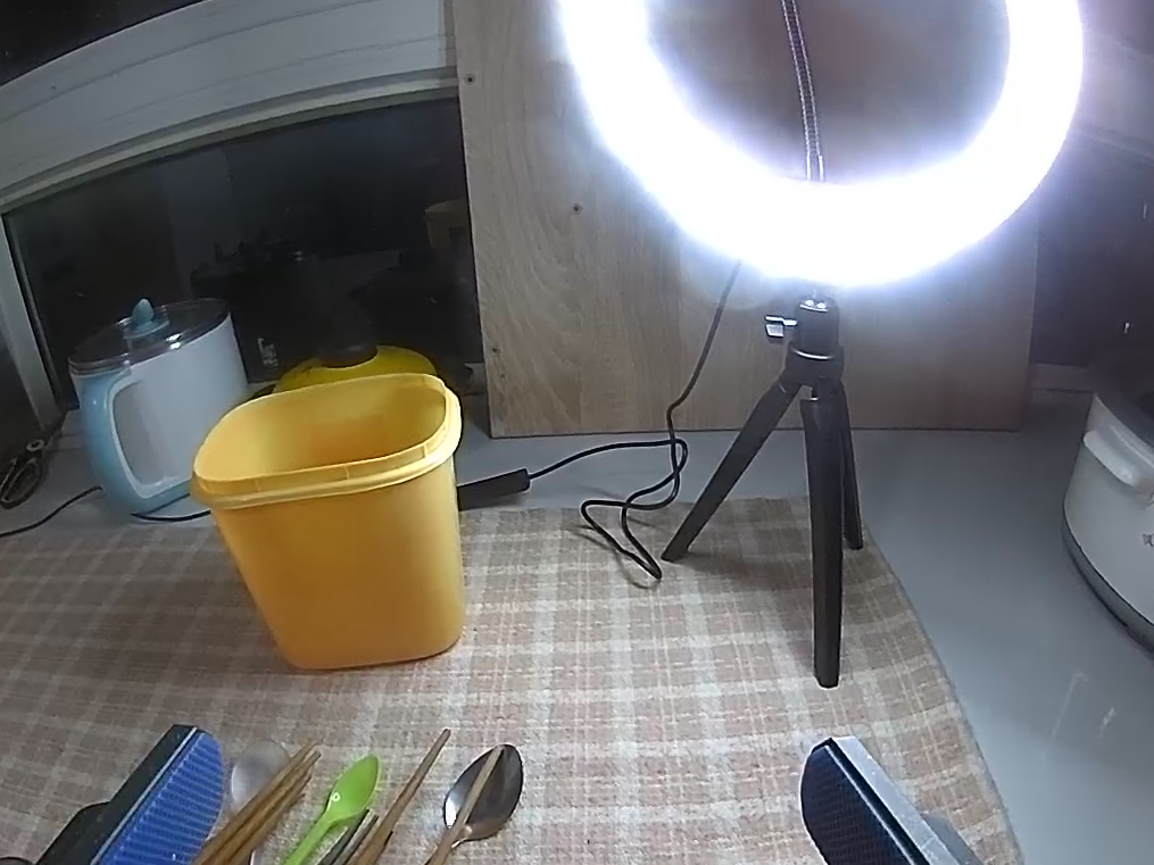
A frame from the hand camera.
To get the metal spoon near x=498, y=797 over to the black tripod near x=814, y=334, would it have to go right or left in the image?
right
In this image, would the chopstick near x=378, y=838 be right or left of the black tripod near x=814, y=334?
left
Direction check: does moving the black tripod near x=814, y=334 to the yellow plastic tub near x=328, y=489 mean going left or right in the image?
left
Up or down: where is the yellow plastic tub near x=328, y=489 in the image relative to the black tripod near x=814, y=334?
down
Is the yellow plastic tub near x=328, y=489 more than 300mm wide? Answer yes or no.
no
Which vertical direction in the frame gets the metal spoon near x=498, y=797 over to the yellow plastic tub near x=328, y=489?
up
